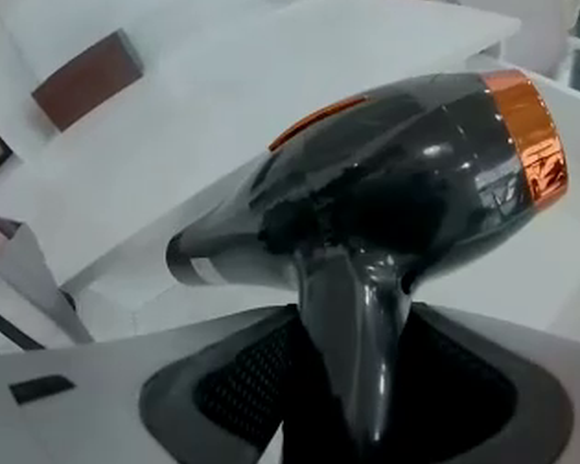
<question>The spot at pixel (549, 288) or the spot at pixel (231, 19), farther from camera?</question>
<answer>The spot at pixel (231, 19).</answer>
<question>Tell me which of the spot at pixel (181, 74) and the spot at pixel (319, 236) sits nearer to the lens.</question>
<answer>The spot at pixel (319, 236).</answer>
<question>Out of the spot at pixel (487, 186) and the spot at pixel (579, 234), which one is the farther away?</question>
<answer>The spot at pixel (579, 234).</answer>
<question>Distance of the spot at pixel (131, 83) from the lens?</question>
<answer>47.3 cm.</answer>
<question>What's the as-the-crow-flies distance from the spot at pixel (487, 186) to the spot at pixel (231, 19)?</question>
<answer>66.6 cm.</answer>
